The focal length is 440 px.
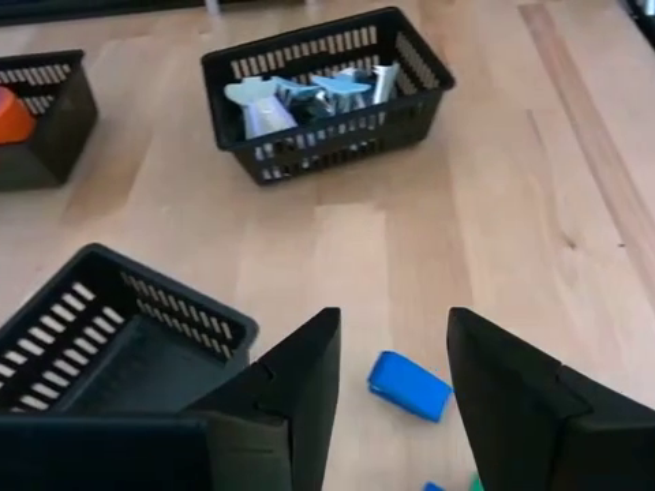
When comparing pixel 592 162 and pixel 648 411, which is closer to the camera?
pixel 648 411

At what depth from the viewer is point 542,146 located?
1.022ft

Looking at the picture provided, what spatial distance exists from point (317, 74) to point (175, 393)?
0.257 meters

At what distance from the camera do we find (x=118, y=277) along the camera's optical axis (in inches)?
9.51

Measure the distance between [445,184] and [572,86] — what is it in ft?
0.499

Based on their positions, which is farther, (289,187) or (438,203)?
(289,187)

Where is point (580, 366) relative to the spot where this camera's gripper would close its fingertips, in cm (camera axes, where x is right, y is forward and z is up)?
(11.5, 11.1, -4.2)

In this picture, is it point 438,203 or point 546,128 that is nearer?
point 438,203

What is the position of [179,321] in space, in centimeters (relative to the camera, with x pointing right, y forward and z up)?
(-7.8, 23.9, -4.0)

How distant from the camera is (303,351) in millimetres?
79

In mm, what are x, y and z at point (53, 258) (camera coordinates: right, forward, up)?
(-187, 310, -9)

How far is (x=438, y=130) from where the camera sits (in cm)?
33.5

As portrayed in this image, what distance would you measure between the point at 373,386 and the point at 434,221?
4.75 inches

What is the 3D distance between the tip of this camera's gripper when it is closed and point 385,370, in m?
0.112

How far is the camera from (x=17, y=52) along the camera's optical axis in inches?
19.43

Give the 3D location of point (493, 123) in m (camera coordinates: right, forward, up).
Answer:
(0.127, 0.332, 0.094)

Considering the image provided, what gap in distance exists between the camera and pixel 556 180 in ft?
0.958

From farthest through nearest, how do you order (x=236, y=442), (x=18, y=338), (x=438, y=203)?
(x=438, y=203) → (x=18, y=338) → (x=236, y=442)

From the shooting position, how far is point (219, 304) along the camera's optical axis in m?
0.205

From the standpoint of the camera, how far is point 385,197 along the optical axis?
0.994ft

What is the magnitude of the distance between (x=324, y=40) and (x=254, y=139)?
4.89 inches

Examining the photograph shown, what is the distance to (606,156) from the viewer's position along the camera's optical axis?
0.298 meters

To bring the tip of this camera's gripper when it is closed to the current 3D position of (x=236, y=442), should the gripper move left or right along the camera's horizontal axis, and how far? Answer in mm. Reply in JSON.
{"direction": "left", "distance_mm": 24}

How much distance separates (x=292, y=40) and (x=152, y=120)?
0.142m

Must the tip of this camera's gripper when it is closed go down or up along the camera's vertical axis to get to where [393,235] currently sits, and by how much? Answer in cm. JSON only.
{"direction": "up", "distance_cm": 2.7}

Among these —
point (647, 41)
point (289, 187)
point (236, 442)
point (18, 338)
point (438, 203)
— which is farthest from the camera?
point (647, 41)

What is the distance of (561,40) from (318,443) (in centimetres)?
43.3
